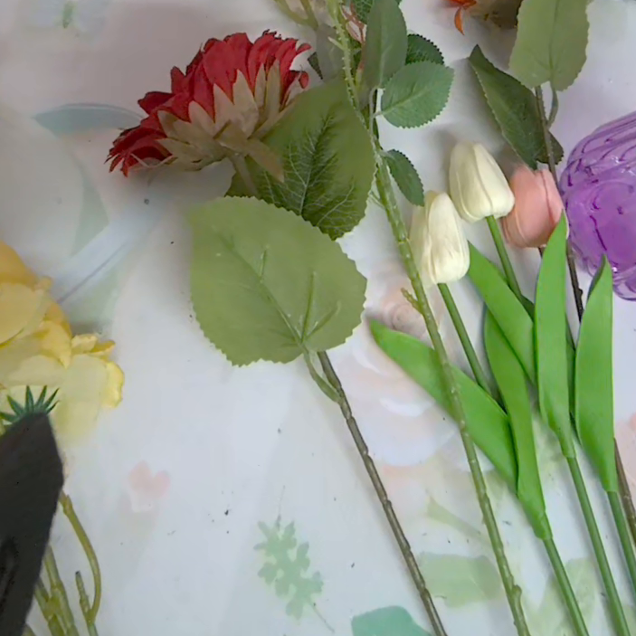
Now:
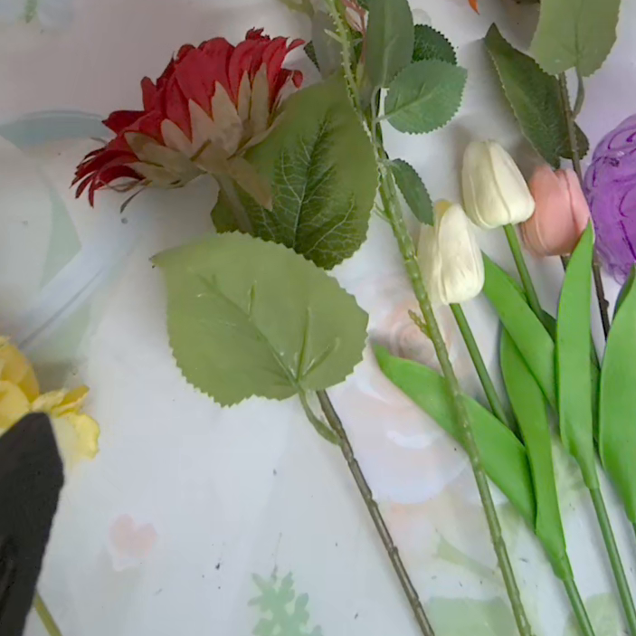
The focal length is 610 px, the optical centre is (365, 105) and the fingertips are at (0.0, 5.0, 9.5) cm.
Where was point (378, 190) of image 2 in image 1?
[375, 177]
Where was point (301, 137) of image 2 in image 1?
[307, 130]
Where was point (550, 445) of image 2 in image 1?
[531, 418]
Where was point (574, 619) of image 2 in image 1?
[555, 579]
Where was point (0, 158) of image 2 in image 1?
[38, 142]
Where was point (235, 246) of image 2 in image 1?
[252, 210]
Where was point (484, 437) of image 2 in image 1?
[470, 405]
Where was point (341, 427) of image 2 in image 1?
[340, 387]
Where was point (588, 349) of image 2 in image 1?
[564, 330]
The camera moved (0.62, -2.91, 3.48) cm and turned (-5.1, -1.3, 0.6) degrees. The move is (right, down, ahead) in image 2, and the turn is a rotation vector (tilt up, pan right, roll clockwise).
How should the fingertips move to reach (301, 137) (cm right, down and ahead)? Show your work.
Match in image 1: (307, 130)
Lens distortion: small
With the camera's turn undone = (307, 130) rotated by (5.1, 1.3, -0.6) degrees = (321, 76)
Parallax in y = 76 - 137 = -61 px
Pixels from centre = 76 - 105 = -29 px
Depth = (focal length * move down - pixels from centre * move ahead) / parallax = (610 * (-2.91) - (-29) * 3.48) / (-61) = (-1775.1 - (-100.92)) / (-61) = -1674.18 / (-61) = 27.4 cm
Right of the camera = (x - centre x) * depth / focal length = (301 - 365) * 27.4 / 610 = -2.9 cm
Down from the camera = (y - centre y) * depth / focal length = (137 - 105) * 27.4 / 610 = 1.4 cm
Offset = (right, down, depth) - fingertips = (-2.9, 1.4, 27.4) - (0.0, 5.0, 9.5) = (-2.9, -3.6, 17.9) cm
Between the fingers? no
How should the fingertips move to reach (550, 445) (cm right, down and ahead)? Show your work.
Match in image 1: (531, 418)
Lens distortion: small
With the camera's turn undone = (531, 418) rotated by (5.1, 1.3, -0.6) degrees = (542, 352)
Parallax in y = 352 - 445 = -93 px
Pixels from centre = 352 - 105 = 247 px
Depth = (focal length * move down - pixels from centre * move ahead) / parallax = (610 * (-2.91) - 247 * 3.48) / (-93) = (-1775.1 - 859.56) / (-93) = -2634.66 / (-93) = 28.3 cm
Right of the camera ~ 8.7 cm
Down from the camera ~ 14.8 cm
Offset = (right, down, depth) - fingertips = (8.7, 14.8, 28.3) - (0.0, 5.0, 9.5) = (8.7, 9.8, 18.8) cm
Between the fingers? no
